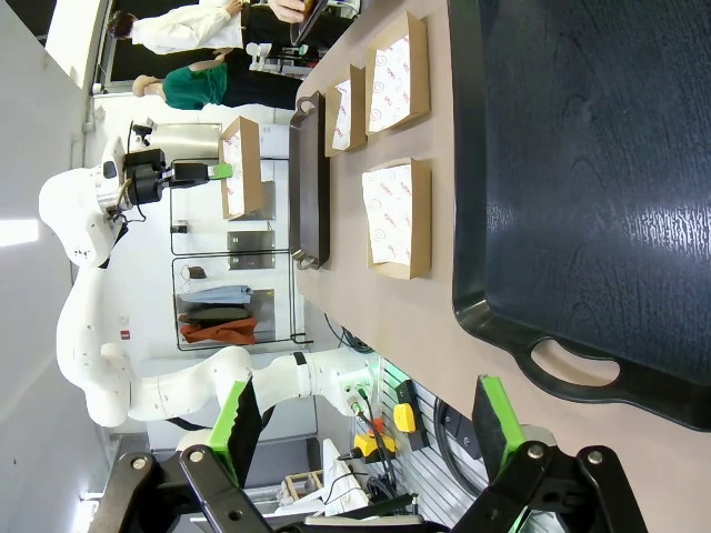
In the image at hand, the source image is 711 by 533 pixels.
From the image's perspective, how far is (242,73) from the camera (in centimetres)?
241.5

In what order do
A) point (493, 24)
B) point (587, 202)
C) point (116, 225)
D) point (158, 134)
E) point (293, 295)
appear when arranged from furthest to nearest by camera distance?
point (293, 295)
point (158, 134)
point (116, 225)
point (493, 24)
point (587, 202)

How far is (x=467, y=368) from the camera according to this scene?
1.348 feet

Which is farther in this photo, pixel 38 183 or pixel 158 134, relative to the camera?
pixel 158 134

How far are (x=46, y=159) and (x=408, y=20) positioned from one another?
330.5 cm

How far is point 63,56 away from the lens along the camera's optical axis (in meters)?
2.406

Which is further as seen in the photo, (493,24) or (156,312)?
(156,312)

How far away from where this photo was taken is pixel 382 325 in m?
0.610

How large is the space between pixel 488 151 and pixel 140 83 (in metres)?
2.792

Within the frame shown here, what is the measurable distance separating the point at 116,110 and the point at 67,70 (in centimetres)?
77.9

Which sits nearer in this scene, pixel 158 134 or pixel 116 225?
pixel 116 225

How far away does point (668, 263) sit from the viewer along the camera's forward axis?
19.9 centimetres

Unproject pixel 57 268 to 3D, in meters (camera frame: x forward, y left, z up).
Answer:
(2.821, 2.650, 0.067)

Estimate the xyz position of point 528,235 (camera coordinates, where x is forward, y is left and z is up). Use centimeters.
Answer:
(31.9, -14.1, 3.4)

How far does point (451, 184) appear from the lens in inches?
16.58

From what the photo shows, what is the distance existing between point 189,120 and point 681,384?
166.83 inches

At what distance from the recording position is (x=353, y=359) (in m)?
1.008

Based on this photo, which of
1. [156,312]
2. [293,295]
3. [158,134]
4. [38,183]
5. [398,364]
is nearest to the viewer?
[398,364]

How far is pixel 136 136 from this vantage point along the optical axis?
1.901 ft

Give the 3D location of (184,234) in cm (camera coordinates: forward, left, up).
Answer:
(377.4, 176.4, 41.2)

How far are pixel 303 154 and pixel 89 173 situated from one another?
554 millimetres

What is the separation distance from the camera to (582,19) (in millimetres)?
228

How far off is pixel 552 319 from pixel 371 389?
75.0 cm
